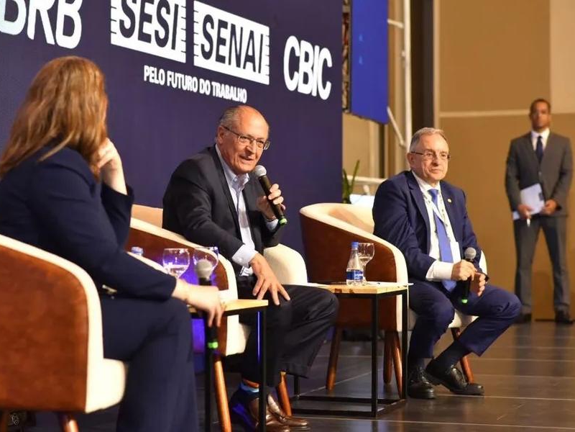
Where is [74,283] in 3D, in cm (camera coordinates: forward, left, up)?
(248, 50, -16)

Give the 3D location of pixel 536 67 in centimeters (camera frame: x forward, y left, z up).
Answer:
(1003, -236, 141)

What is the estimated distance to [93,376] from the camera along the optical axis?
8.24 ft

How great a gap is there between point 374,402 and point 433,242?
3.49 ft

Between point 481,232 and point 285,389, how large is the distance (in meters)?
6.50

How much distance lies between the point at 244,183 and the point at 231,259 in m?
0.45

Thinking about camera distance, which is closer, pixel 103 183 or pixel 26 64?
pixel 103 183

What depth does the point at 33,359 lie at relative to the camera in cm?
254

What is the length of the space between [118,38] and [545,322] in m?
5.73

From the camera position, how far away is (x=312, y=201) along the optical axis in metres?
6.99

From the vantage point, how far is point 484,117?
1028 centimetres

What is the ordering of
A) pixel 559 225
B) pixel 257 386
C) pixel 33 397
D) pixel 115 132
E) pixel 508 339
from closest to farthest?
1. pixel 33 397
2. pixel 257 386
3. pixel 115 132
4. pixel 508 339
5. pixel 559 225

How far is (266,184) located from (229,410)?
33.8 inches

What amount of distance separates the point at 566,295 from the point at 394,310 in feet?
15.7

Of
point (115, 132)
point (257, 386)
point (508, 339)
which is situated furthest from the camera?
point (508, 339)

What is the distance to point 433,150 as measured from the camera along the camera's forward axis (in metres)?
5.03

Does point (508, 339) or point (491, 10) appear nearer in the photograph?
point (508, 339)

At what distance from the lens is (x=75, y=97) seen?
2.72m

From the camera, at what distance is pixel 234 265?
4013 mm

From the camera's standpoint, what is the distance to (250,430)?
387cm

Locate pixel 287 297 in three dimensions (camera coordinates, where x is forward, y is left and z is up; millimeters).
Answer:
(3788, -1, -291)

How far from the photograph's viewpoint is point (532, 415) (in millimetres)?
4258

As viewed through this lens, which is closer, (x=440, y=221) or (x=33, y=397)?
(x=33, y=397)
